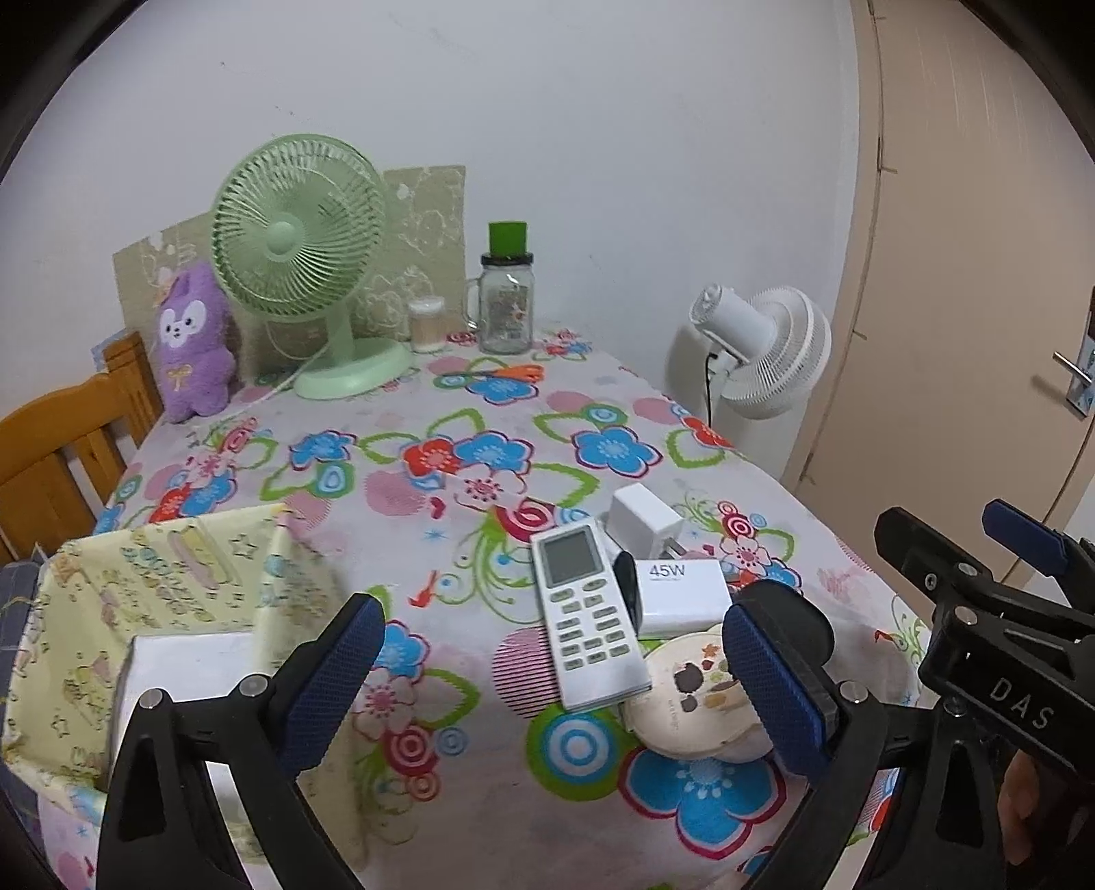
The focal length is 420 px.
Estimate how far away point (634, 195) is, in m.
0.620
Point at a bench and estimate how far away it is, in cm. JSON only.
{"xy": [479, 411], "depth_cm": 43.5}
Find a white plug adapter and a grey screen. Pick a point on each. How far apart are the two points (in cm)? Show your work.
White plug adapter: pixel (644, 520), depth: about 25.9 cm
Grey screen: pixel (571, 556), depth: about 25.0 cm
Difference across the image: about 5.0 cm
Depth difference = 25.9 - 25.0 = 0.9 cm
Total distance = sqrt(difference across the image^2 + depth difference^2) = sqrt(5.0^2 + 0.9^2) = 5.1 cm
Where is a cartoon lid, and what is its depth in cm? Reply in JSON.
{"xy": [691, 699], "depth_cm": 17.4}
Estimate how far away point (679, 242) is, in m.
0.710
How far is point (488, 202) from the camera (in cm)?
54.8
